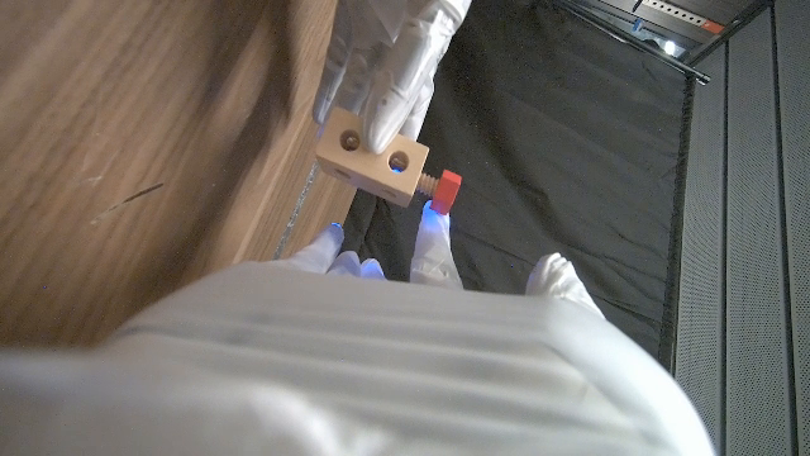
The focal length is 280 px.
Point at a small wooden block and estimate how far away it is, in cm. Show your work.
Position in the image: (358, 166)
Opposite edges: (322, 136), (418, 178)
Size in the image = sqrt((418 - 322)^2 + (178 - 136)^2) = 105 px
Physical size: about 6.0 cm
Depth = focal length * physical size / size in the image = 280 * 6.0 / 105 = 16.0 cm
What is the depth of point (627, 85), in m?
0.833
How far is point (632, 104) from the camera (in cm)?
81.9
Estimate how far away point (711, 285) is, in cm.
123.9
